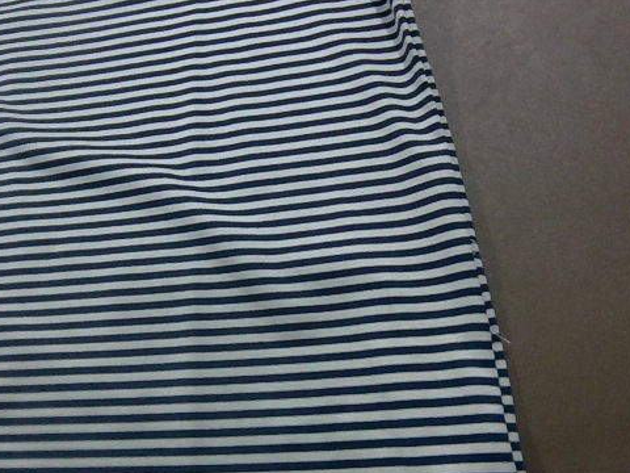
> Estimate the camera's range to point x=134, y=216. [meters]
The camera is 0.266 meters from point x=134, y=216.
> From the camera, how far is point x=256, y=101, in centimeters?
The camera is 27.2 centimeters from point x=256, y=101.
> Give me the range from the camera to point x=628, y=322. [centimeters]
It's 21.1 centimeters away.
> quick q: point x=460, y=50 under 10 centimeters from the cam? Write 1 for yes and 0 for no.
0
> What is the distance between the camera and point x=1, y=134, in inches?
Approximately 11.5 inches.
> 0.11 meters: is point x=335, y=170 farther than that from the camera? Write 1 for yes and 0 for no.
1
